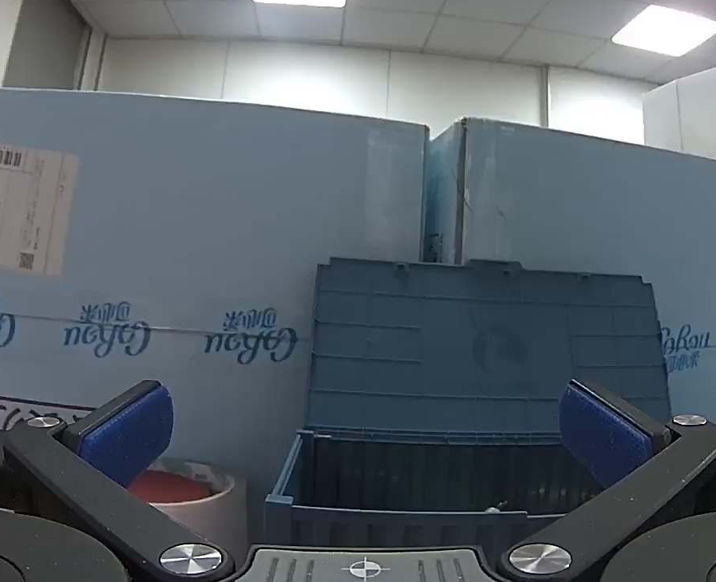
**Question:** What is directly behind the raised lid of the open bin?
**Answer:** Large light blue boxes

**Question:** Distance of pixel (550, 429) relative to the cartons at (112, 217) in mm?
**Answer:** ~269 millimetres

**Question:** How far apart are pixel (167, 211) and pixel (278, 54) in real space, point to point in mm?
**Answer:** ~3993 millimetres

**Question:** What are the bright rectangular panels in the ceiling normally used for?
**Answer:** Lighting the room

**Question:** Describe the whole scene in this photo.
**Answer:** A gripper with two dark arms and blue pads faces an open blue plastic bin with its lid raised. Large light blue boxes with upside-down printed lettering stand behind it, and a pale round container with something red inside is at the lower left. Behind the boxes are white walls and a panelled ceiling with bright lights.

